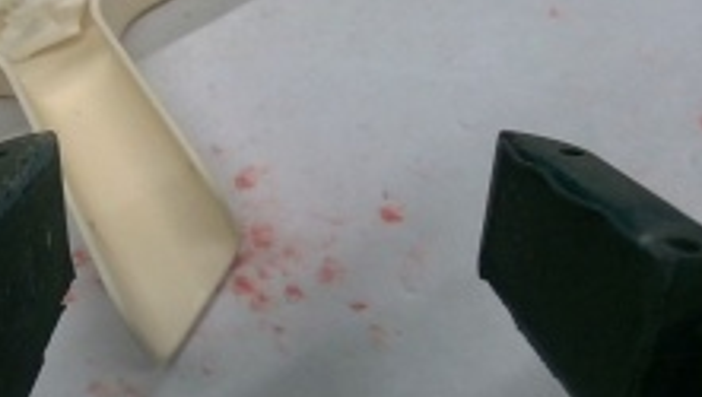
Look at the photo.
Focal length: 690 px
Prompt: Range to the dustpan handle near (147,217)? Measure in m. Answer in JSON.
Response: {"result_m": 0.149}

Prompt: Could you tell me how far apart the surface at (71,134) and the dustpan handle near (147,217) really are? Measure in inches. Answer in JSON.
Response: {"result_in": 1.2}

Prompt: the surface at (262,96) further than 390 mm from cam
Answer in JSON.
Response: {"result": false}

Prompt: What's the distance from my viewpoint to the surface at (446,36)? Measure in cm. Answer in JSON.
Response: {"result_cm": 17.1}

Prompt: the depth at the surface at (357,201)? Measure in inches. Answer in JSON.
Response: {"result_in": 5.9}

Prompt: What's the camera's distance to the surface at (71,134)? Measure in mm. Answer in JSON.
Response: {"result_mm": 160}

